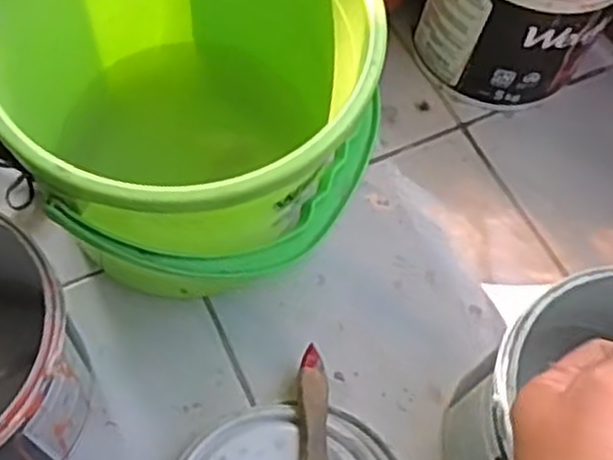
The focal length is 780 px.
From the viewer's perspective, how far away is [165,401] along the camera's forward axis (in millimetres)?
656

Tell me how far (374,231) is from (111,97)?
277 millimetres

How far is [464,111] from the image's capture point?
0.801m

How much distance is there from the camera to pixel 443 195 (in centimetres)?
75.7

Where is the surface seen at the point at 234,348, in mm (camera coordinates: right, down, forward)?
(-63, 99, 679)

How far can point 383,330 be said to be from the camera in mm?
694

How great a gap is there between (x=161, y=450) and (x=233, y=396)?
2.80 inches

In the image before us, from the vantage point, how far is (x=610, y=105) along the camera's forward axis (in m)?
0.816

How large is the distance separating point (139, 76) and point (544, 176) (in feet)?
1.319

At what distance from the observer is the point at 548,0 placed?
2.138ft

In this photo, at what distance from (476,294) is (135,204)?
362 millimetres

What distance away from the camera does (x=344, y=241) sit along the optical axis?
72.4 cm

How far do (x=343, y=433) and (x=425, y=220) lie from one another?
0.700 ft

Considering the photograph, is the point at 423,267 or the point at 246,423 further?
the point at 423,267

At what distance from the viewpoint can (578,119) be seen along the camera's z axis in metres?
0.808

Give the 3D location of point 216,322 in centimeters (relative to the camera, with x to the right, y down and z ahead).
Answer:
(-8.0, 7.9, 69.0)

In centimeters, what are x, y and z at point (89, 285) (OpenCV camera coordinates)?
(-19.2, 4.9, 68.5)

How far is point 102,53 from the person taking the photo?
680mm

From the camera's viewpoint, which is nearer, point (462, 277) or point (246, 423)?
point (246, 423)

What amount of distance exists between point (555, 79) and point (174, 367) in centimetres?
44.4
